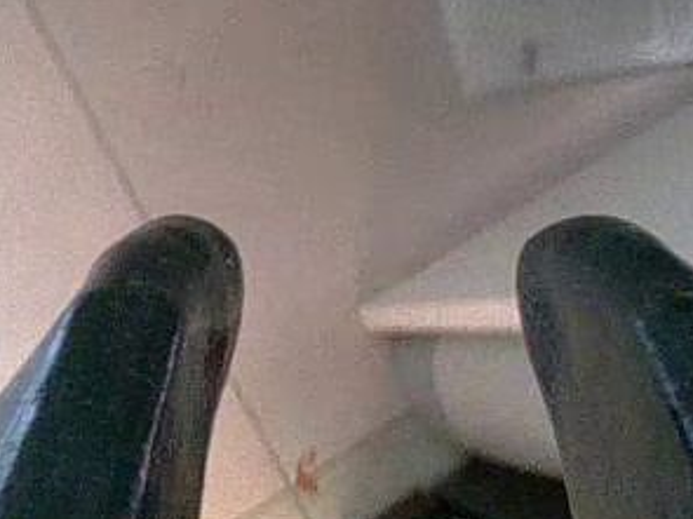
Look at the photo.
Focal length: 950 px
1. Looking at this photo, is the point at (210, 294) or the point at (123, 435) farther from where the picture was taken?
The point at (210, 294).
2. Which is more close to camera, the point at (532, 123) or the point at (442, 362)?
The point at (442, 362).
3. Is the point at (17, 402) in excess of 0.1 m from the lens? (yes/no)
No.
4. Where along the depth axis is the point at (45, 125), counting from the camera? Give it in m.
Roughly 0.663 m.
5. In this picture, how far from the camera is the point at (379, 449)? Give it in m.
Roughly 0.729 m.
